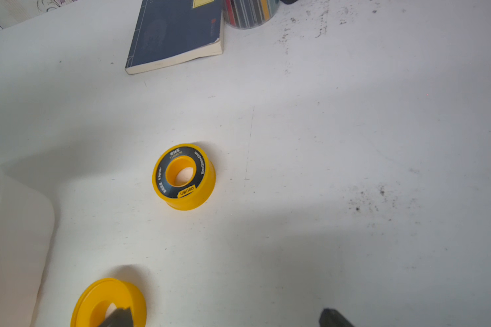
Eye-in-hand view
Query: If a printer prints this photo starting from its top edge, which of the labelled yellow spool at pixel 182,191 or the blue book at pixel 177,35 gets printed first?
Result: the blue book
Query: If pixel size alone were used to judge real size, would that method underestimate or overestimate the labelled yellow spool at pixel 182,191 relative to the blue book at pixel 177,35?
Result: overestimate
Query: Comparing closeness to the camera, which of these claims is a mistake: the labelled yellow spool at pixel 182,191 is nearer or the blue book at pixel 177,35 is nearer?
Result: the blue book is nearer
